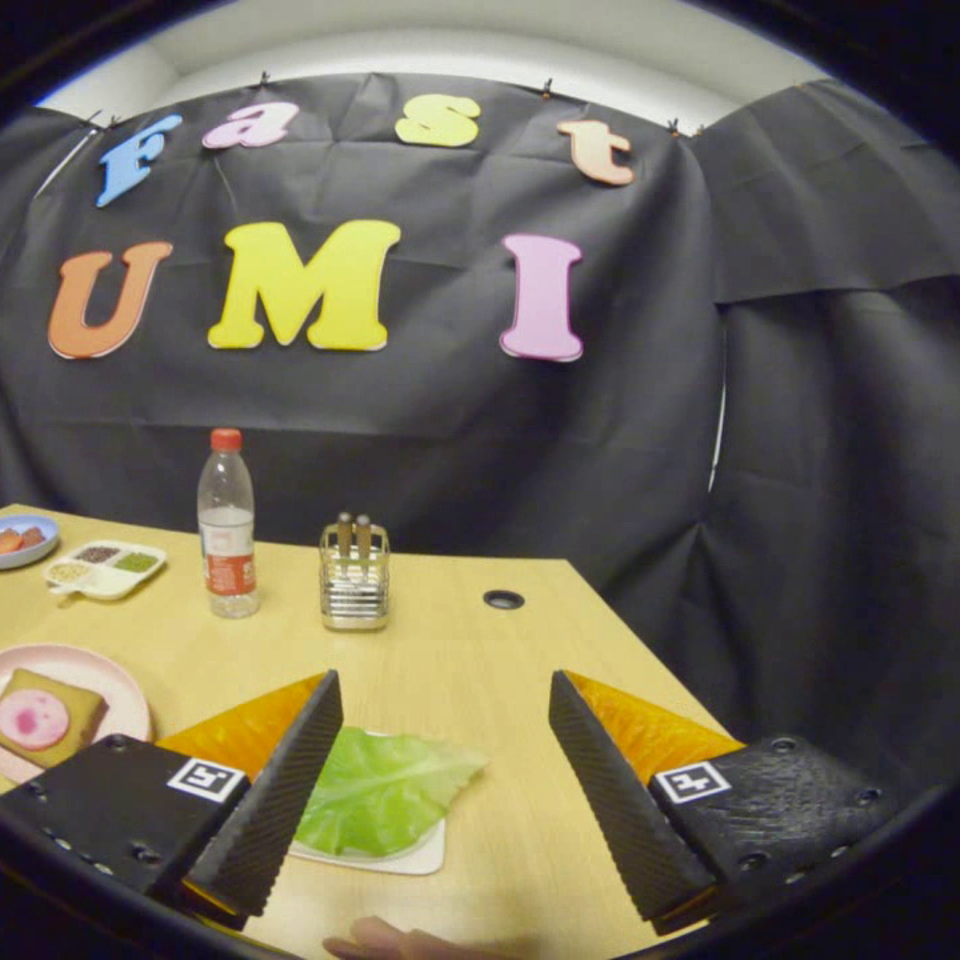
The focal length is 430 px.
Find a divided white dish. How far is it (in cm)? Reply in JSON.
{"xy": [106, 568], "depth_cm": 42.2}
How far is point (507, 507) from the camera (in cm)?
85.8
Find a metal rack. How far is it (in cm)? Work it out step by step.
Location: (355, 576)
Opposite edges: (320, 572), (388, 572)
Apparent span = 388 - 320 = 68 px
Real span ~ 7.5 cm
Depth = focal length * real span / apparent span = 430 * 7.5 / 68 = 47.4 cm
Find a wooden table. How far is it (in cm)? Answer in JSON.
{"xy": [452, 667], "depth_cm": 39.3}
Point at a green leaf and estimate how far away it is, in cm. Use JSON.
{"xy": [379, 790], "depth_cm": 20.5}
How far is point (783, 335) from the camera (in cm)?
62.4
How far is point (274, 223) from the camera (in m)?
0.647
